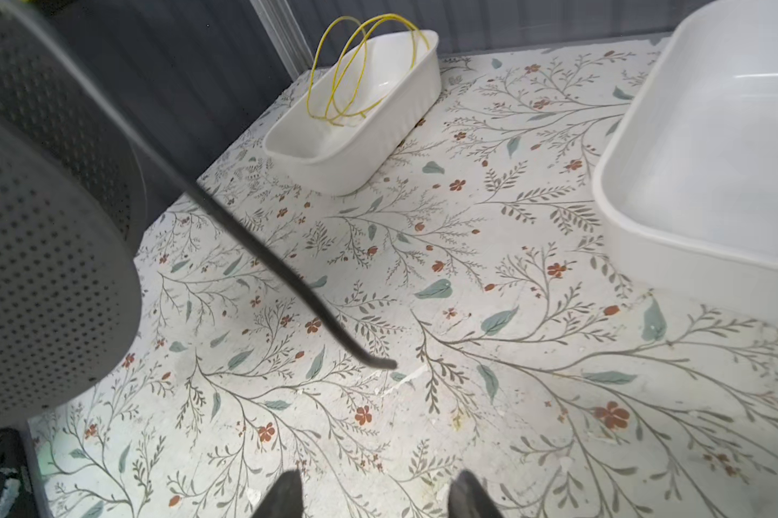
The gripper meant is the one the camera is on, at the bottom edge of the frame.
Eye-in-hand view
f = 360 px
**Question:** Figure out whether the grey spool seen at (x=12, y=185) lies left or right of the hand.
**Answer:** Left

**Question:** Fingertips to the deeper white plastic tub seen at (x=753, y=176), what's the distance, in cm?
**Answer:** Roughly 33.8 centimetres

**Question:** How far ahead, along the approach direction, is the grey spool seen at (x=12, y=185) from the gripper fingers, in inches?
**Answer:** Roughly 2.1 inches

